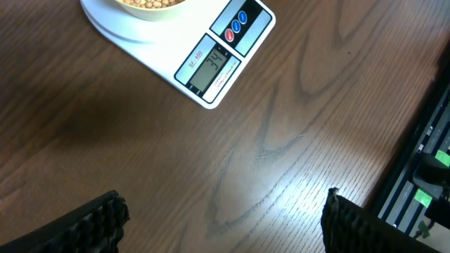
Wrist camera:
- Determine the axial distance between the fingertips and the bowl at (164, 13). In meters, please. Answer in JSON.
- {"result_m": 0.177}
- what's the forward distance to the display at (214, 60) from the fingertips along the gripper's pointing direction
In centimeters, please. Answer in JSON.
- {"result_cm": 21.3}
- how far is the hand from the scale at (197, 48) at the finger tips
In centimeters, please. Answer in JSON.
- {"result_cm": 22.0}
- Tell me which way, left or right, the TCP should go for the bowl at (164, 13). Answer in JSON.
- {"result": "left"}
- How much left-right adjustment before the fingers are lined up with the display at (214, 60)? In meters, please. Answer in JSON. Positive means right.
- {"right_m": -0.014}
